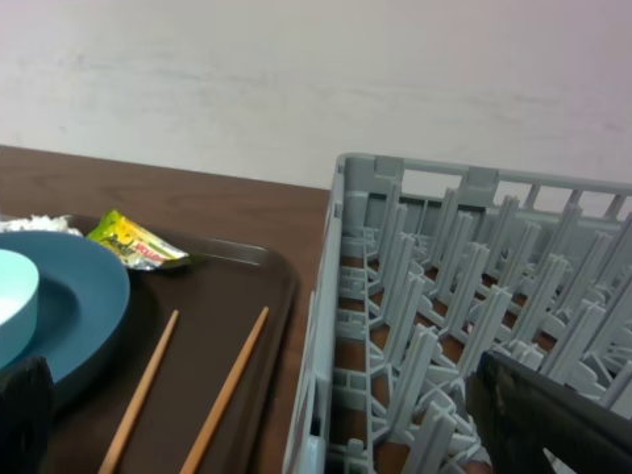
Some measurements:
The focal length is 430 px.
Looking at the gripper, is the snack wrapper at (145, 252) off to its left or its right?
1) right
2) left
2) left
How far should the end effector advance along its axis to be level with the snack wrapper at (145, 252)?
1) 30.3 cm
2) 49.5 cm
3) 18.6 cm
1) 30.3 cm
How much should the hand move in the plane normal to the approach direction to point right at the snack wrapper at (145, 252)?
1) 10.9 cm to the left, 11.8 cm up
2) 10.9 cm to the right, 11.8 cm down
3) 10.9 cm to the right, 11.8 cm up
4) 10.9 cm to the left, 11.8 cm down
4) 10.9 cm to the left, 11.8 cm down
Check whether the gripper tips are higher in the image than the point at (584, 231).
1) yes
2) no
2) no
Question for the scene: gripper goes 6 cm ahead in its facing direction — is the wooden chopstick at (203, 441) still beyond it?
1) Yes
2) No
1) Yes
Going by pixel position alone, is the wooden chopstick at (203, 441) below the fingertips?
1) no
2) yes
2) yes
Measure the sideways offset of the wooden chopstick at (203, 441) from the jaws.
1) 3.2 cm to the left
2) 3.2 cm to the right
1) 3.2 cm to the left
